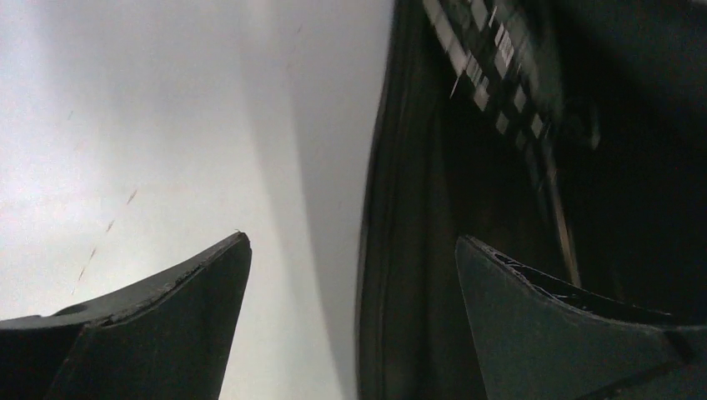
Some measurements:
Along the camera's depth axis, how much farther is the spot at pixel (398,22) than the spot at pixel (219,92)? No need to be exact. 6cm.
The spot at pixel (273,174) is less than 40cm from camera, true? True or false? True.
How much distance separates the camera from the spot at pixel (57,271)? No need to be exact. 18cm.
How far off is the spot at pixel (223,72) from whoever took this picture? No need to be exact. 23cm.
How far back from the lens is the spot at pixel (100,382)? No need to be exact. 6cm.
Estimate how far the spot at pixel (423,151) lies from the spot at pixel (100,382) in the physical scene. No need to be exact. 24cm.
